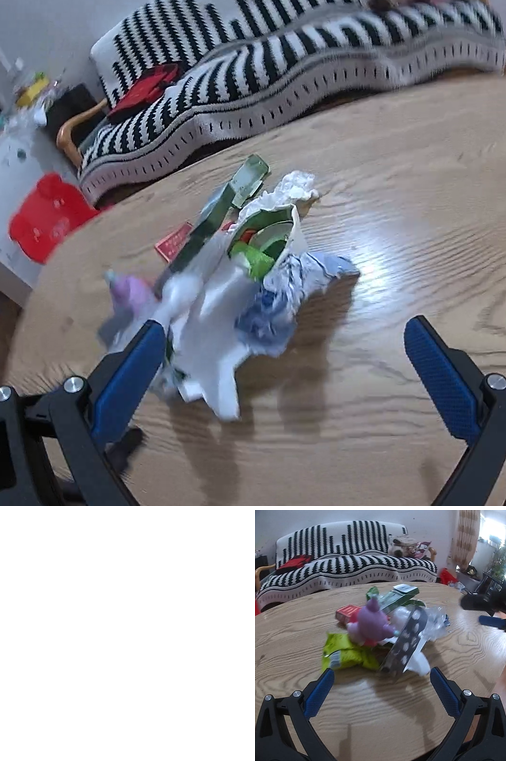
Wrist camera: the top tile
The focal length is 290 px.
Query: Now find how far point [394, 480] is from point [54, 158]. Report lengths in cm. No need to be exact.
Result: Looks like 189cm.
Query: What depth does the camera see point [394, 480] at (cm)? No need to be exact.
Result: 13cm from the camera.
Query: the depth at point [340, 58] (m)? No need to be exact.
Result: Point [340, 58] sits about 0.64m away.
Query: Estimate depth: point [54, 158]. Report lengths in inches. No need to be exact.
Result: It's about 54in away.
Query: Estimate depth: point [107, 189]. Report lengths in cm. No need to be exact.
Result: Close to 101cm.
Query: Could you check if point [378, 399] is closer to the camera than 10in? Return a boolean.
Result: true
